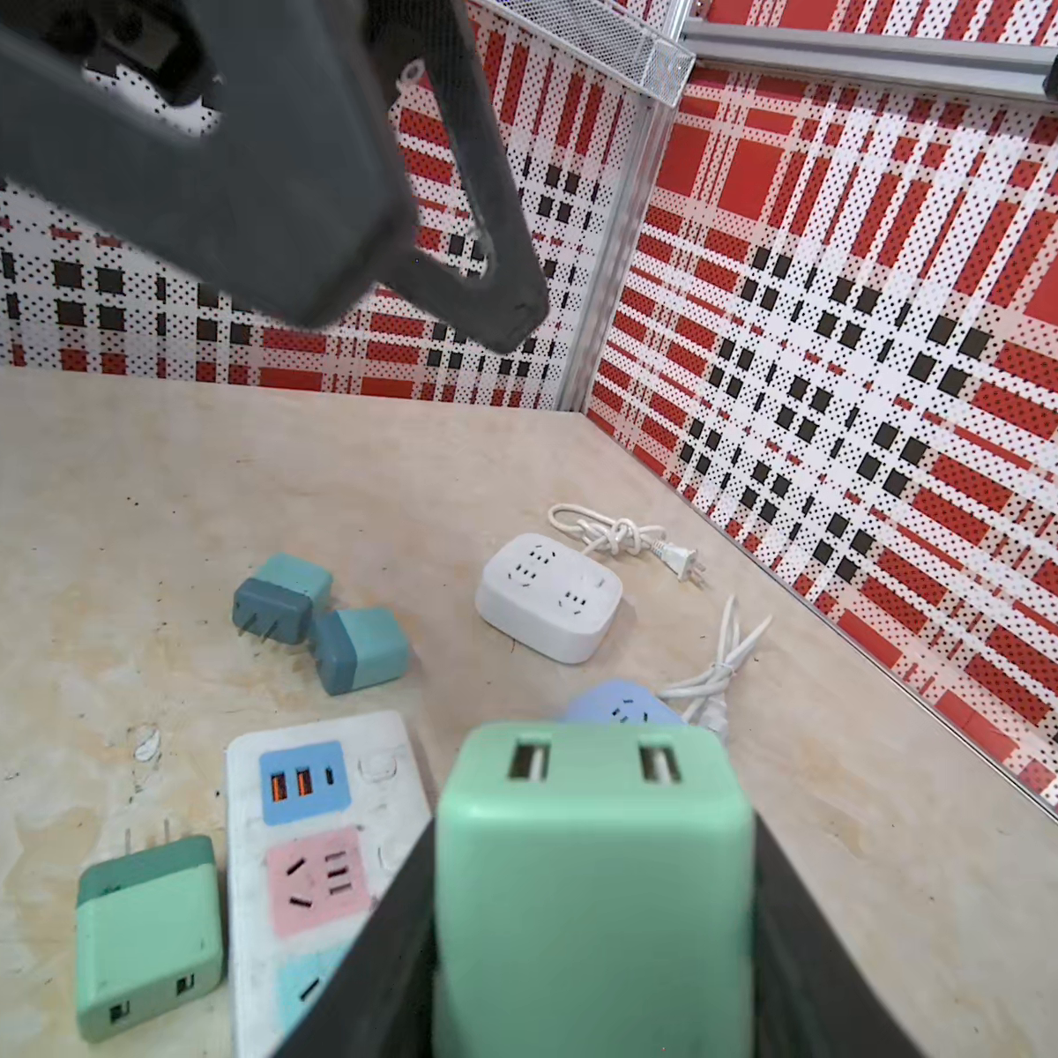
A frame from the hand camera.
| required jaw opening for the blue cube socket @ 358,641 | 1.9in |
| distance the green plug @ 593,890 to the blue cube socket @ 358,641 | 11.8in |
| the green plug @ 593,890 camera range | 2.8in |
